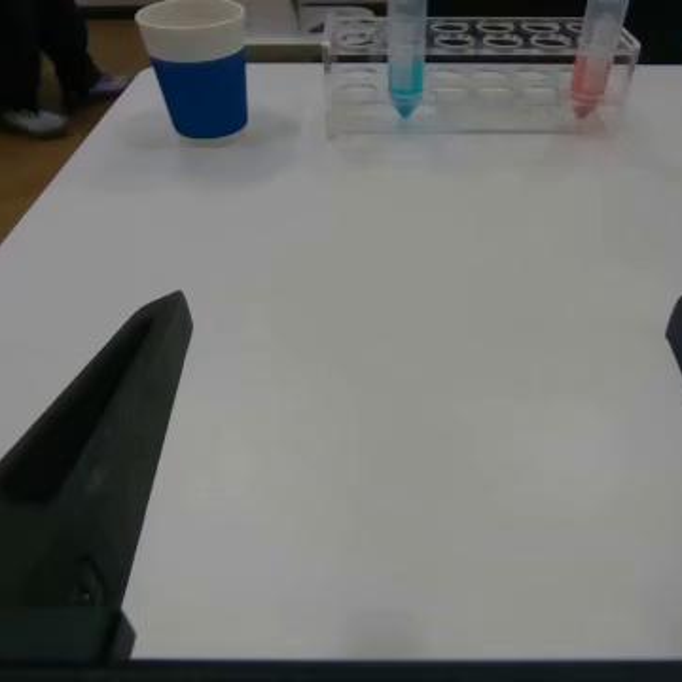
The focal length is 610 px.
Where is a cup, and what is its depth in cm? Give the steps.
Position in the image: (192, 29)
Edge pixels: (154, 71), (245, 68)
Size in the image = √((245 − 154)² + (71 − 68)²) = 91 px
Physical size ≈ 6.5 cm
Distance = focal length × physical size ÷ size in the image = 610 × 6.5 ÷ 91 = 43.6 cm
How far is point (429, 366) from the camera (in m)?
0.306
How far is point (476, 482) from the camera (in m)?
0.256
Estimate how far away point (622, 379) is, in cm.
30.0
